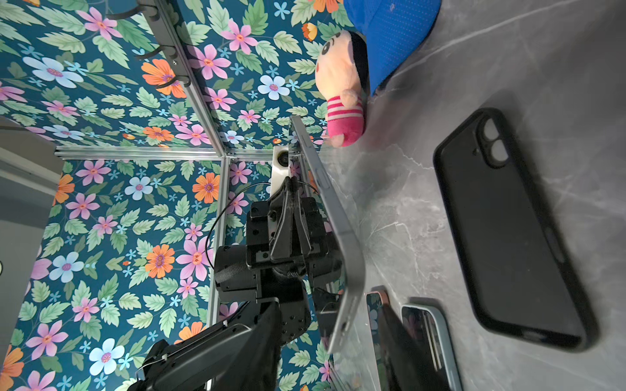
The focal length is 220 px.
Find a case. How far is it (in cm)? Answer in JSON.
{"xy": [527, 295], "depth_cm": 14.8}
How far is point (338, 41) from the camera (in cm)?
35.4
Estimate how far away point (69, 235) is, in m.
0.734
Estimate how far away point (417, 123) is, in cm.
26.1
